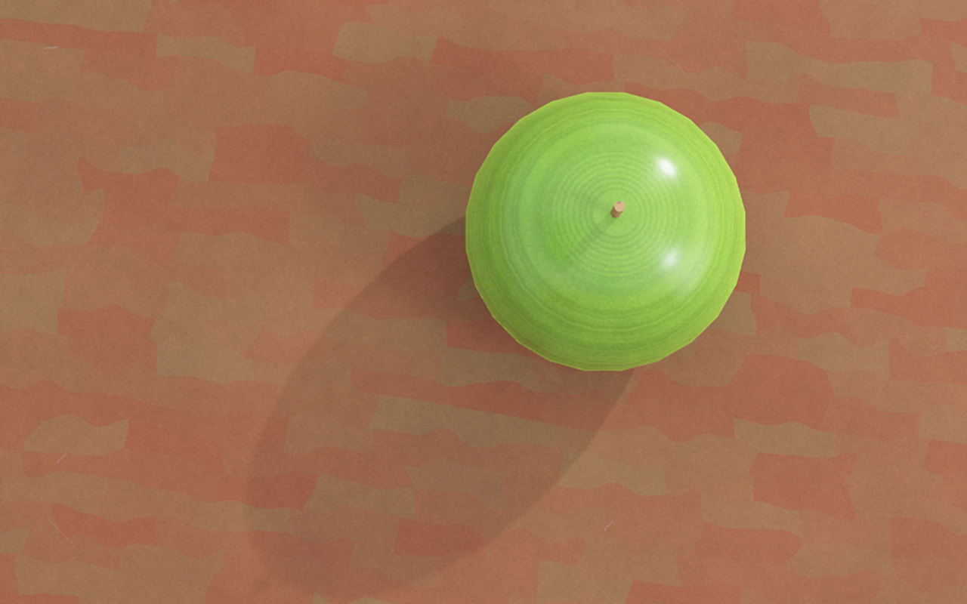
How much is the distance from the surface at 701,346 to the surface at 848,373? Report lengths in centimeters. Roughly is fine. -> ~4cm
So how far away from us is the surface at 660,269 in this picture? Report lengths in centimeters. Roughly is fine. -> ~34cm
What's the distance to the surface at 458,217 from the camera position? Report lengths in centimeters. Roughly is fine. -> ~41cm
